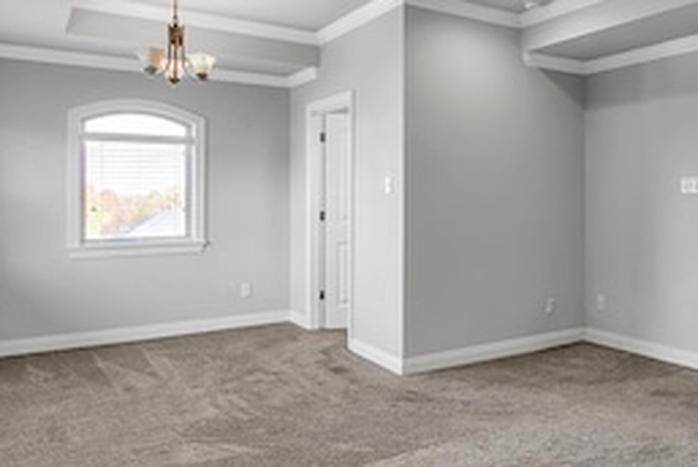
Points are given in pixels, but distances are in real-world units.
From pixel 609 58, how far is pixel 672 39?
2.19ft

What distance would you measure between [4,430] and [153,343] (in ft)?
6.82

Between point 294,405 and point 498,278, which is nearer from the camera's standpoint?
point 294,405

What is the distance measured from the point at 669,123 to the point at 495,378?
2.30 metres

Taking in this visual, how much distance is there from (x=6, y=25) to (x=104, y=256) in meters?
1.99

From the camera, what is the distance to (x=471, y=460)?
3.34 metres

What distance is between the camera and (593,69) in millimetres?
5377

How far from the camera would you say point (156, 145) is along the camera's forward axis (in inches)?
253

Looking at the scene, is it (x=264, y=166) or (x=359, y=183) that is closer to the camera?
(x=359, y=183)

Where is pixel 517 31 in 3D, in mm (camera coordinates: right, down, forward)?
(1349, -1603, 5127)

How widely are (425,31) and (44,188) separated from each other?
3410 millimetres

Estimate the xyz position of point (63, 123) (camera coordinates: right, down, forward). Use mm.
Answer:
(-2271, -939, 6088)

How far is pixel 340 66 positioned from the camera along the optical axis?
5.60 m

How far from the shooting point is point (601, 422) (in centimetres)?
374

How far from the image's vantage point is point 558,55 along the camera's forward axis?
520 cm

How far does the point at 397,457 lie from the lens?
3441 millimetres

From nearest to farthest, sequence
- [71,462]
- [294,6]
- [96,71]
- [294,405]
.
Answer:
1. [71,462]
2. [294,405]
3. [294,6]
4. [96,71]

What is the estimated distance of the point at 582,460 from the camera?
10.7ft

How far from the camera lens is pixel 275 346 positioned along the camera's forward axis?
596cm

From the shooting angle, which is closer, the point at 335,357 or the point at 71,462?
the point at 71,462

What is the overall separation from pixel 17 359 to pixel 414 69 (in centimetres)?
380

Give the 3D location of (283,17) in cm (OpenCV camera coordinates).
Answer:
(-47, -173, 547)

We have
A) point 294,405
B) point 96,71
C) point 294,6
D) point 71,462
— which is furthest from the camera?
point 96,71
